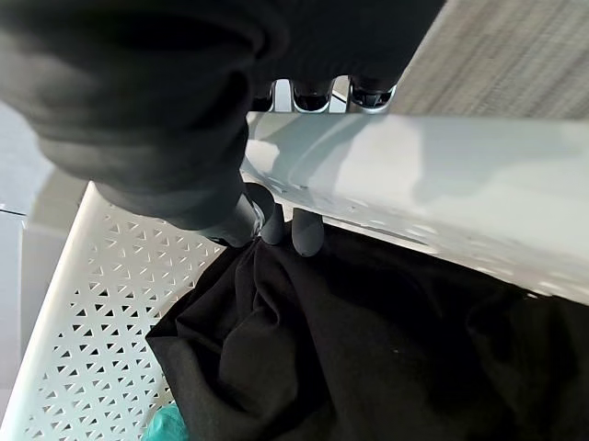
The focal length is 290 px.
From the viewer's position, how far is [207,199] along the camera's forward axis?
8.0 centimetres

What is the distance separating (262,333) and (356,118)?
104mm

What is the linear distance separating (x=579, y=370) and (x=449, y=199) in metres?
0.098

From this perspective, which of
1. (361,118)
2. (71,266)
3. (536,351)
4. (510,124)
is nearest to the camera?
(510,124)

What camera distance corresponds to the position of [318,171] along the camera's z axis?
0.309 ft

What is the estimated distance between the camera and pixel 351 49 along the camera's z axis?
0.226 ft

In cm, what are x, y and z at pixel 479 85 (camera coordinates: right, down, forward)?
(52.0, -38.7, 76.4)

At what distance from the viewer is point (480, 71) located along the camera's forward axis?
2.505ft

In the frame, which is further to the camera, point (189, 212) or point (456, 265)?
point (456, 265)

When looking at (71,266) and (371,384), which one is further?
(71,266)

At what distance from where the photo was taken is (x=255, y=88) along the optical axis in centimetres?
7.8

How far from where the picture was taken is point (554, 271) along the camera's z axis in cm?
7.7

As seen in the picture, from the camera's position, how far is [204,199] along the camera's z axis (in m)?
0.080

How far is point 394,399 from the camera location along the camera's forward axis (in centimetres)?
11.8

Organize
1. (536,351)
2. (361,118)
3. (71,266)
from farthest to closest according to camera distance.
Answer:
(71,266) → (536,351) → (361,118)

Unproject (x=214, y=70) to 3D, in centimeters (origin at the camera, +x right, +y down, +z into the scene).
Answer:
(-1.2, -3.0, 5.4)

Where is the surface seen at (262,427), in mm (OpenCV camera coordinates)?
(-8, 87, 131)

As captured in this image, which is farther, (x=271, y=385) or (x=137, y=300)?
(x=137, y=300)

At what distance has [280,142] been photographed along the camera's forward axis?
0.103 metres

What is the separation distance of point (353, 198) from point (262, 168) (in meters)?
0.038

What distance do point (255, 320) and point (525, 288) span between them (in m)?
0.118

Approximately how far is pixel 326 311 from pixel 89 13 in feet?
0.412

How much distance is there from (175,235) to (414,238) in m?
0.163
